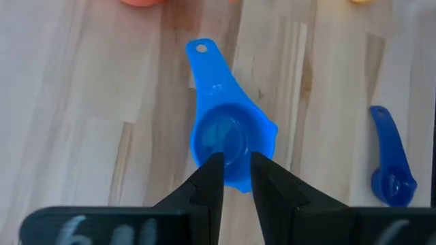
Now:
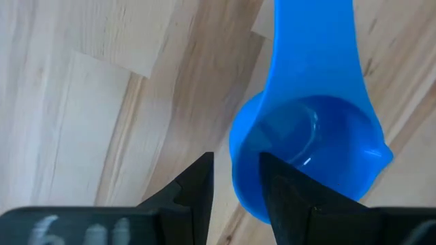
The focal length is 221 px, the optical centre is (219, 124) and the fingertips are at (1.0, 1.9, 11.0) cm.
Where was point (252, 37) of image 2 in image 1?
[190, 90]
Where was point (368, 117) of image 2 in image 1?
[255, 109]
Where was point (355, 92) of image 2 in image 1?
[241, 98]
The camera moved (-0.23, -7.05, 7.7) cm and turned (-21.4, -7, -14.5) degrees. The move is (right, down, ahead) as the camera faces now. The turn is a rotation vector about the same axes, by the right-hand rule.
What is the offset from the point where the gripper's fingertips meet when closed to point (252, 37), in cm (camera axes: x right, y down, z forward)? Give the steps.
In image 1: (190, 90)
Lens distortion: small
Corrected for the turn = (190, 90) rotated by (21.4, 7, 14.5) degrees = (237, -7)
Shift in y = -7 - 37 = -44 px
Pixels from centre = -7 - 124 = -131 px
Depth = (focal length × move down - pixels from centre × move ahead) / shift = (221 × (-7.05) - (-131) × 7.7) / (-44) = (-1558.05 - (-1008.7)) / (-44) = -549.35 / (-44) = 12.5 cm
Right of the camera = (x - centre x) × depth / focal length = (252 - 219) × 12.5 / 221 = 1.9 cm
Down from the camera = (y - centre y) × depth / focal length = (37 - 124) × 12.5 / 221 = -4.9 cm
Offset = (right, down, depth) - fingertips = (1.9, -4.9, 12.5) - (1.0, 1.9, 11.0) = (0.9, -6.8, 1.5) cm
Would closing now pinch that exact spot? no
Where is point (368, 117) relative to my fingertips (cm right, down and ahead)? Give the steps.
In image 1: (255, 109)
Lens distortion: small
Corrected for the turn = (255, 109) rotated by (21.4, 7, 14.5) degrees = (303, 34)
Shift in y = 34 - 117 = -83 px
Pixels from centre = 34 - 124 = -90 px
Depth = (focal length × move down - pixels from centre × move ahead) / shift = (221 × (-7.05) - (-90) × 7.7) / (-83) = (-1558.05 - (-693)) / (-83) = -865.05 / (-83) = 10.4 cm
Right of the camera = (x - centre x) × depth / focal length = (368 - 219) × 10.4 / 221 = 7.0 cm
Down from the camera = (y - centre y) × depth / focal length = (117 - 124) × 10.4 / 221 = -0.3 cm
Offset = (right, down, depth) - fingertips = (7.0, -0.3, 10.4) - (1.0, 1.9, 11.0) = (6.0, -2.2, -0.6) cm
Would closing now pinch that exact spot? no
